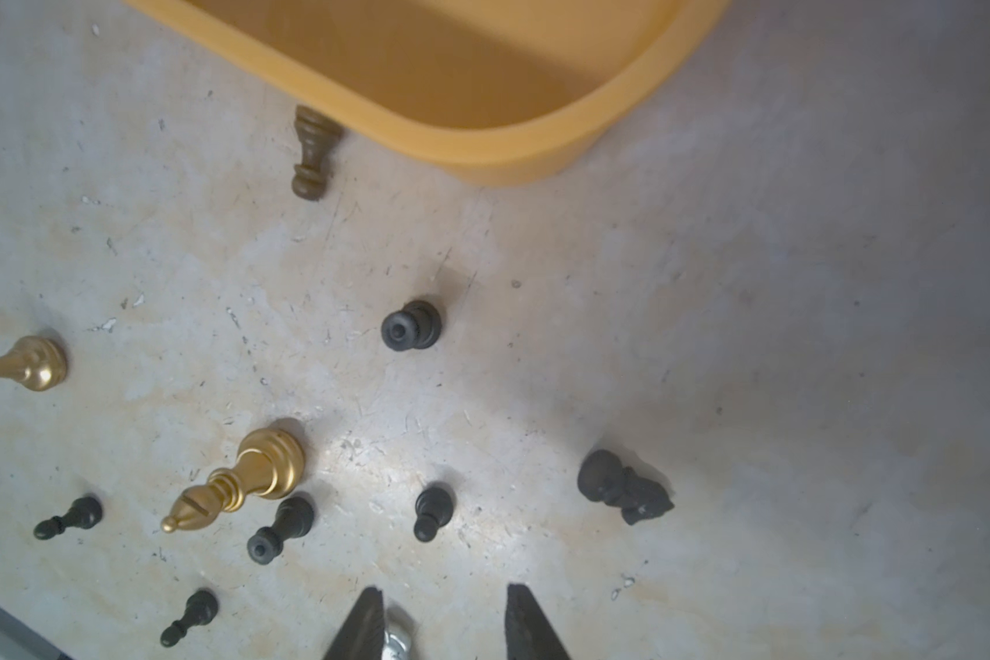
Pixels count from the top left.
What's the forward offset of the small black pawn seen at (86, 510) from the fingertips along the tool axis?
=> 8.3cm
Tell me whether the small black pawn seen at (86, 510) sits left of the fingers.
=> Yes
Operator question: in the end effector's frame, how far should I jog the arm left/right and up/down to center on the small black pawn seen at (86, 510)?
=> 18.4cm to the left, 6.2cm down
